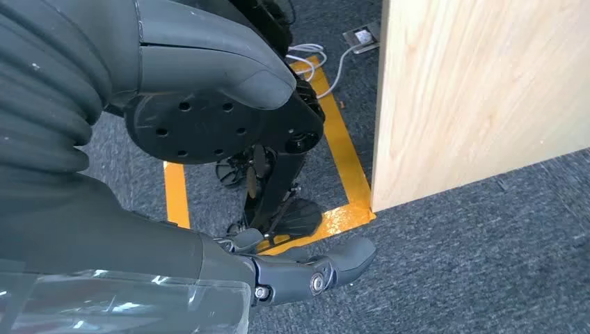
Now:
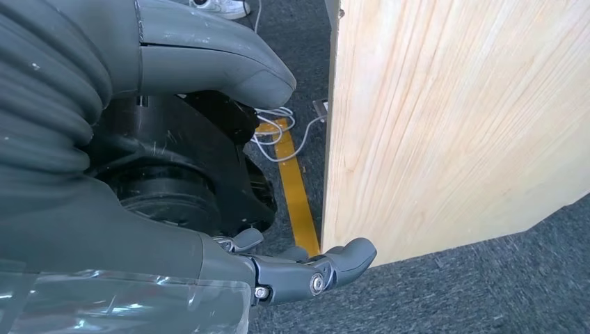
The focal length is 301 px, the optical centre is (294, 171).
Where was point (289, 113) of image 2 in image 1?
[319, 49]
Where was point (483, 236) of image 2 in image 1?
[557, 151]
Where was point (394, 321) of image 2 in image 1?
[456, 248]
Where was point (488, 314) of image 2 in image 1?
[566, 234]
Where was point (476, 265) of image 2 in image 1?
[548, 184]
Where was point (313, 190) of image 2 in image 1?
[354, 124]
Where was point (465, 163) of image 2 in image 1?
[556, 30]
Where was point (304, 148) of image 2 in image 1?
[339, 83]
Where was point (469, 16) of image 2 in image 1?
out of view
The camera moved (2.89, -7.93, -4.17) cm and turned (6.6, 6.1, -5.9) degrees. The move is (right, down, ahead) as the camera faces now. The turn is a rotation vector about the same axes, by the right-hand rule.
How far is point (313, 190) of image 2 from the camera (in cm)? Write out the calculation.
Same point in image 1: (354, 124)
Lens distortion: small
Without the rotation = (354, 124) rotated by (-6.6, -6.1, 5.9) degrees = (323, 164)
Parallax in y = 164 − 190 = -26 px
Pixels from centre = 164 − 171 = -7 px
Depth = (focal length × move down − pixels from centre × move ahead) ÷ parallax = (301 × (-7.93) − (-7) × (-4.17)) ÷ (-26) = (-2386.93 − 29.19) ÷ (-26) = -2416.12 ÷ (-26) = 92.9 cm
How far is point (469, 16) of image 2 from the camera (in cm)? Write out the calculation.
Same point in image 1: out of view, so can't triangulate
Depth ≈ 22.8 cm
